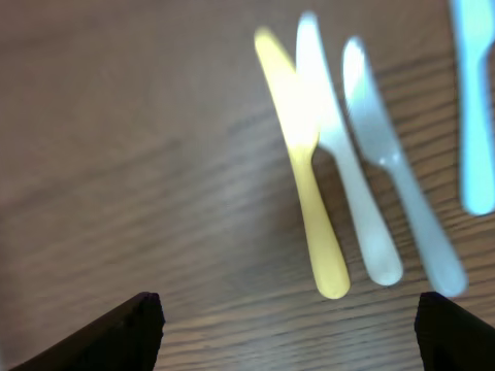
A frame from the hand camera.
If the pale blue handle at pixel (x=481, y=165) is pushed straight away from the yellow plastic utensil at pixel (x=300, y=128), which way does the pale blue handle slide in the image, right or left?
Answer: right
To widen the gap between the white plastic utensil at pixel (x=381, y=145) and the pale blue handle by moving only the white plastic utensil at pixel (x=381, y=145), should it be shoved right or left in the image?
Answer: left
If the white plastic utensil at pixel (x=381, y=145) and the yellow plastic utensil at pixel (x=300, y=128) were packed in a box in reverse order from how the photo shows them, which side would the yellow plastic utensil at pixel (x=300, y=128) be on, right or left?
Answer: right
